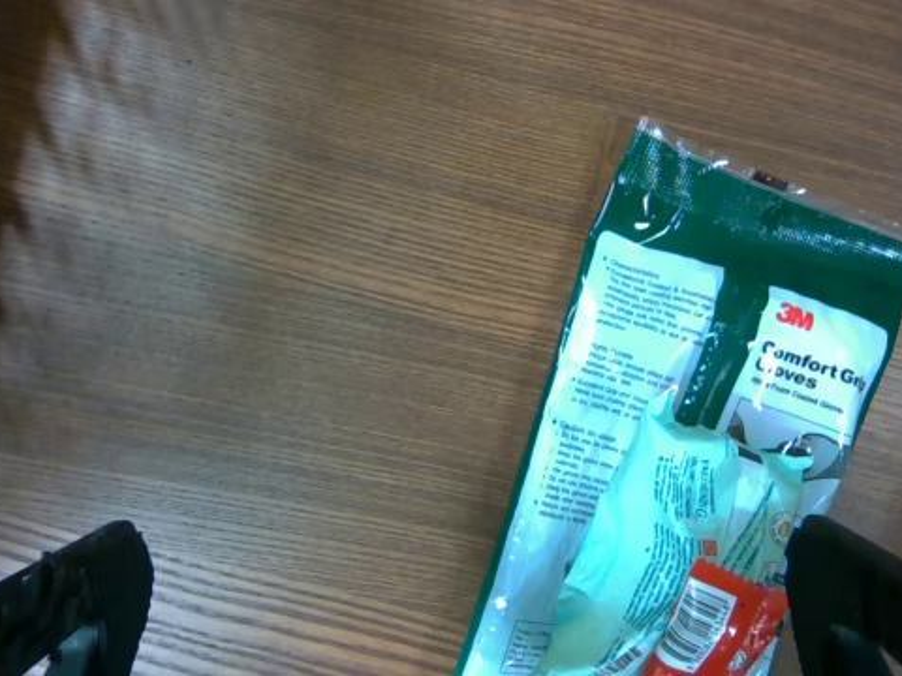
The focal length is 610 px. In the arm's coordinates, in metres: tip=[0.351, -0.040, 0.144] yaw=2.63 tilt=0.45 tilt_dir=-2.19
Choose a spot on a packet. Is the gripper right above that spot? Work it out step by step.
Packet: at (741, 290)
Where the gripper would land: (445, 419)
Gap right in the picture ≈ 0.117 m
Gap up in the picture ≈ 0.054 m
Picture right, in the arm's axes = (cos(yaw), sin(yaw)) = (cos(2.63), sin(2.63)) = (-0.872, 0.490)
Picture up, in the arm's axes = (-sin(yaw), cos(yaw)) = (-0.490, -0.872)
Move = gap right × picture right + gap up × picture up = 0.117 × (-0.872, 0.490) + 0.054 × (-0.490, -0.872) = (-0.128, 0.010) m
Goal = tip + move = (0.351, -0.040) + (-0.128, 0.010) = (0.223, -0.030) m
Distance to move = √((-0.128)² + 0.010²) = 0.128 m
Lined up (within 0.02 m)? 0.128 ≥ 0.02, so no
